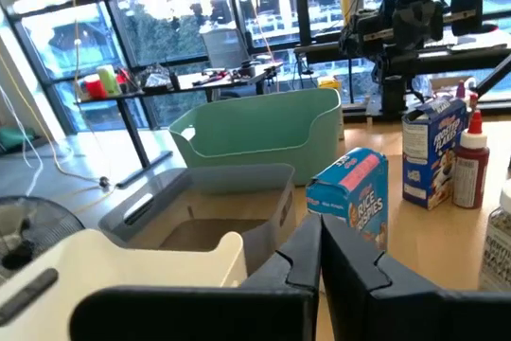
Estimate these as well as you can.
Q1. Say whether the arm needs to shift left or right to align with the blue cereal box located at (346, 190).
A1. Right.

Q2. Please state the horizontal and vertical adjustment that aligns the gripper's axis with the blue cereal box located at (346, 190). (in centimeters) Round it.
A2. Right 3 cm, down 3 cm.

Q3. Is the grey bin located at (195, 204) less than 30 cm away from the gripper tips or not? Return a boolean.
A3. False

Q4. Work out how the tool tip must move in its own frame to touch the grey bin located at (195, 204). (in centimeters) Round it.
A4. Left 15 cm, down 14 cm, forward 32 cm.

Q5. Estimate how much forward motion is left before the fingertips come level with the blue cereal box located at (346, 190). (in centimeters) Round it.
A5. 11 cm.

